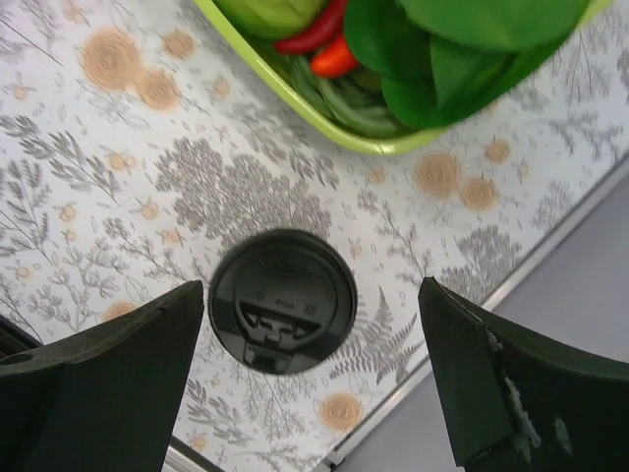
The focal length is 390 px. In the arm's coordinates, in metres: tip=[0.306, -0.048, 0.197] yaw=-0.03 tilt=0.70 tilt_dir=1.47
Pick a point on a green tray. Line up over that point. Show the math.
Green tray: pixel (267, 71)
Where the gripper would land: (306, 252)
Offset right in the picture ≈ -0.022 m
Offset up in the picture ≈ 0.104 m
Picture right, in the arm's axes = (cos(yaw), sin(yaw)) = (cos(-0.03), sin(-0.03)) = (1.000, -0.030)
Picture up, in the arm's axes = (-sin(yaw), cos(yaw)) = (0.030, 1.000)
Move = offset right × picture right + offset up × picture up = -0.022 × (1.000, -0.030) + 0.104 × (0.030, 1.000) = (-0.019, 0.105) m
Goal = tip + move = (0.306, -0.048) + (-0.019, 0.105) = (0.287, 0.057) m
Distance to move = √((-0.019)² + 0.105²) = 0.107 m
Already lined up (within 0.02 m)? 0.107 ≥ 0.02, so no
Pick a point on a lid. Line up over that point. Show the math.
Lid: pixel (282, 290)
Where the gripper would land: (306, 252)
Offset right in the picture ≈ -0.013 m
Offset up in the picture ≈ -0.022 m
Picture right, in the arm's axes = (cos(yaw), sin(yaw)) = (cos(-0.03), sin(-0.03)) = (1.000, -0.030)
Picture up, in the arm's axes = (-sin(yaw), cos(yaw)) = (0.030, 1.000)
Move = offset right × picture right + offset up × picture up = -0.013 × (1.000, -0.030) + (-0.022) × (0.030, 1.000) = (-0.014, -0.022) m
Goal = tip + move = (0.306, -0.048) + (-0.014, -0.022) = (0.292, -0.070) m
Distance to move = √((-0.014)² + (-0.022)²) = 0.026 m
Already lined up (within 0.02 m)? 0.026 ≥ 0.02, so no
